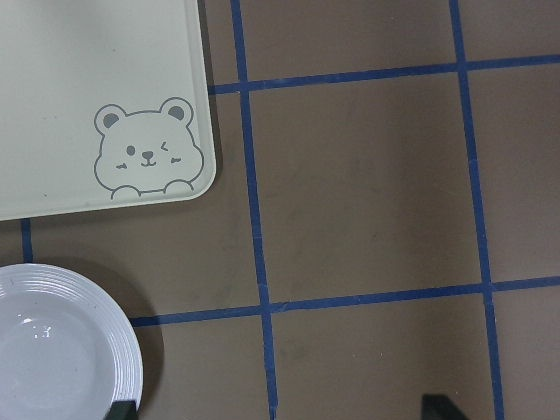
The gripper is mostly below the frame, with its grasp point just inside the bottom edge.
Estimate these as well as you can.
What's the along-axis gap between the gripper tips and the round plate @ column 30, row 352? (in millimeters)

About 315 mm.

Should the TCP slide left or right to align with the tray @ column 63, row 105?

Going by the photo, left.

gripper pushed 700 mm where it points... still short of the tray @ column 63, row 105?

no

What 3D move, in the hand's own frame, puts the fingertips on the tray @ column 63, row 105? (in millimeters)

The hand-frame displacement from the fingertips to the tray @ column 63, row 105 is 203 mm to the left, 163 mm up and 353 mm forward.

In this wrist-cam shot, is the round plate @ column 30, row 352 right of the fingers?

no

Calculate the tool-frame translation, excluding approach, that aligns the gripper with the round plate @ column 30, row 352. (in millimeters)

Shift 234 mm to the left and 95 mm down.

